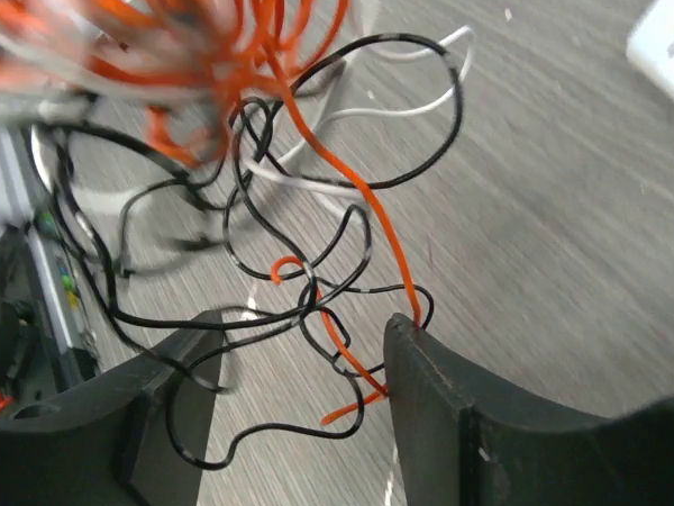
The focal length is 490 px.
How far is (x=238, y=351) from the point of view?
0.239 metres

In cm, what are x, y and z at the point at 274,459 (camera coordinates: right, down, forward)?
(-2.8, 9.2, 21.2)

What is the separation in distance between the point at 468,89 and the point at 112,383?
0.672ft

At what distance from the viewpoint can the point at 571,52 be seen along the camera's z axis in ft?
0.708

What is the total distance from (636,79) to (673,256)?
0.075m

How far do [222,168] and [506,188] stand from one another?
0.528 feet

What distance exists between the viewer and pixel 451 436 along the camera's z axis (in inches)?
3.19

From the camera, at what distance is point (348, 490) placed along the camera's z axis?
7.62 inches

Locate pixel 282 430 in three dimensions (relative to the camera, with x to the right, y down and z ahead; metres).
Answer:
(-0.025, 0.079, 0.215)

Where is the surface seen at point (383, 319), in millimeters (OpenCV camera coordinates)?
(20, 29, 212)

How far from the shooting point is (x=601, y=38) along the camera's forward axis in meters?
0.212

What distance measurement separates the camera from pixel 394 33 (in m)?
0.258

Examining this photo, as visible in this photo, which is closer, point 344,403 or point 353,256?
point 344,403

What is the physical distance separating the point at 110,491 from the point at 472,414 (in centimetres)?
5.3

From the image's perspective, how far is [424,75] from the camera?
246 millimetres

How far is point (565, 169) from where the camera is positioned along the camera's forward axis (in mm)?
200

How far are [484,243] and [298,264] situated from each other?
88 mm

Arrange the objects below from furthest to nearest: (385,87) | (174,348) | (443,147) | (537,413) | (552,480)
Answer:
(385,87), (443,147), (174,348), (537,413), (552,480)

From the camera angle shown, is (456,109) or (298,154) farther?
(298,154)

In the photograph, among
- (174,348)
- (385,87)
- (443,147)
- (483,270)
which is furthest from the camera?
(385,87)

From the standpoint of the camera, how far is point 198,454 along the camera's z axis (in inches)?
4.57

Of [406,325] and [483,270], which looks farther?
[483,270]

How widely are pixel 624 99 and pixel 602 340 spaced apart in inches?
3.83
